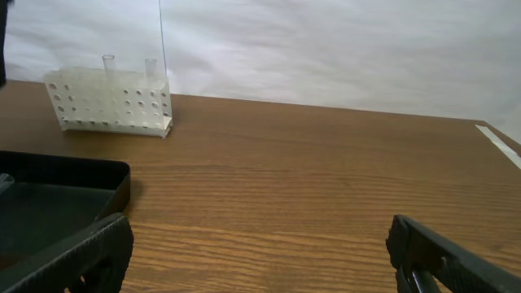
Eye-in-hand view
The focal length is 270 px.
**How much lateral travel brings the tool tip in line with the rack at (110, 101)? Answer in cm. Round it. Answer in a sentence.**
Compared with the fingertips, the rack at (110, 101) sits off to the side by 27 cm left.

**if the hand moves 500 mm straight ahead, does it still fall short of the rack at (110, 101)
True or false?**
false

